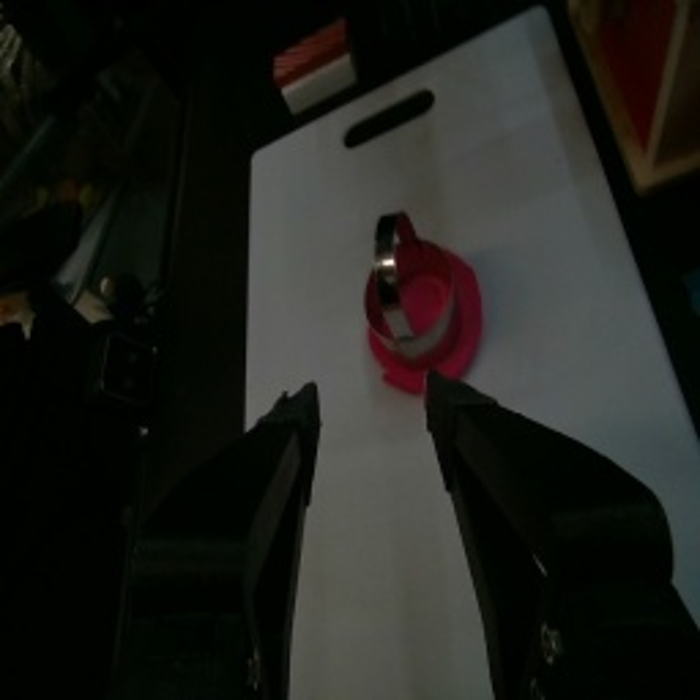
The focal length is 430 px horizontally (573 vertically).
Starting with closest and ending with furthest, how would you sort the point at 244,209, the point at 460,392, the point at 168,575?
the point at 168,575, the point at 460,392, the point at 244,209

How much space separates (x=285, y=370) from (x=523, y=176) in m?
0.207

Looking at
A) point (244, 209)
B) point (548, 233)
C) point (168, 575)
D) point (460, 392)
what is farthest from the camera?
point (244, 209)

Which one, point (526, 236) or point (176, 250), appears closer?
point (526, 236)

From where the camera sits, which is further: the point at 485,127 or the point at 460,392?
the point at 485,127

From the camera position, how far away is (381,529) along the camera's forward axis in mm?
269

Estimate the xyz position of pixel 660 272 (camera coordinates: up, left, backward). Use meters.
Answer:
(0.035, -0.184, -0.251)

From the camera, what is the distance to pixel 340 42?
1.277 feet

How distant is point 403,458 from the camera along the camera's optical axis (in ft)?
0.912

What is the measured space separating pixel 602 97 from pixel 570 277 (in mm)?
106

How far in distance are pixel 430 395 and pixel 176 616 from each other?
0.297 feet

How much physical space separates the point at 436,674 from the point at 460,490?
0.154 metres

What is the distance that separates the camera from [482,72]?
35.2cm

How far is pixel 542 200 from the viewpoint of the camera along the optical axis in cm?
29.6

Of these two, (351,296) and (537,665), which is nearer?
(537,665)

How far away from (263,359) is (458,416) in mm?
254

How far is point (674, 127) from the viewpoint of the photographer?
242 mm

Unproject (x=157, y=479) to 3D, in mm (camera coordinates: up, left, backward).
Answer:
(-80, 159, -351)

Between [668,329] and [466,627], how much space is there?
6.68 inches

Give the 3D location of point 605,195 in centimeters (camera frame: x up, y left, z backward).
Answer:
(7.6, -16.8, -27.9)

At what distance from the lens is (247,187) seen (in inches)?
16.64

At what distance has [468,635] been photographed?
232mm

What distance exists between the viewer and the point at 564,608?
0.070 metres
